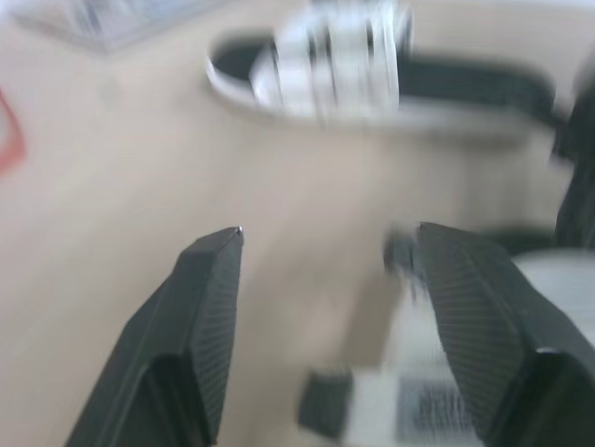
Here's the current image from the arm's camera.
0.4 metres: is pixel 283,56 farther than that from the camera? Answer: No.
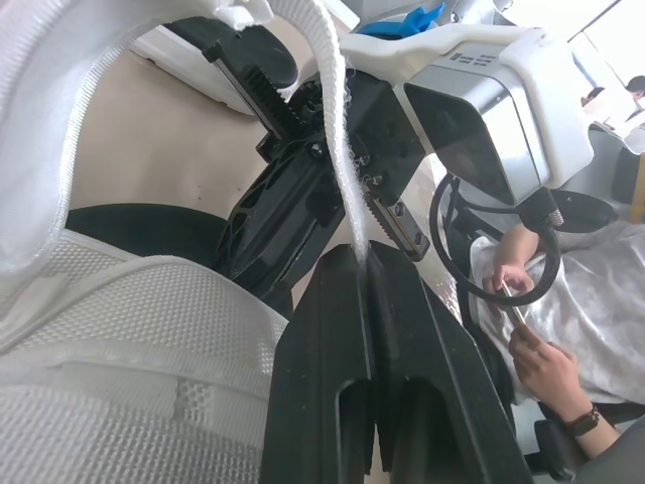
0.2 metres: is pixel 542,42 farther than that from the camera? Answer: No.
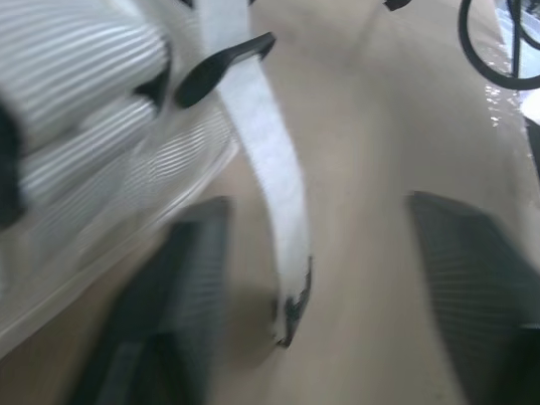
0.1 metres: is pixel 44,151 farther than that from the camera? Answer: No.
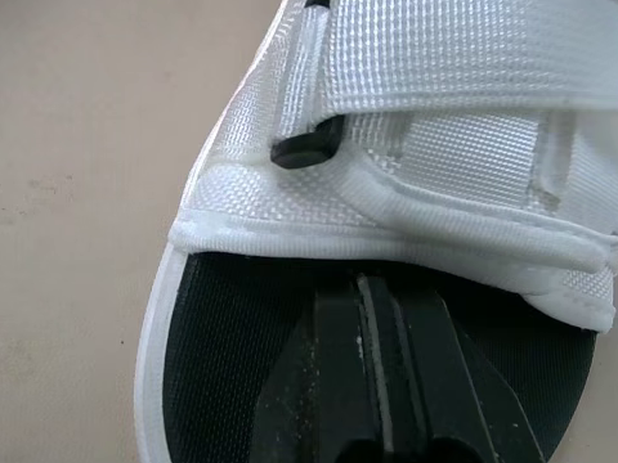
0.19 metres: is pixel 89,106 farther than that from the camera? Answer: No.
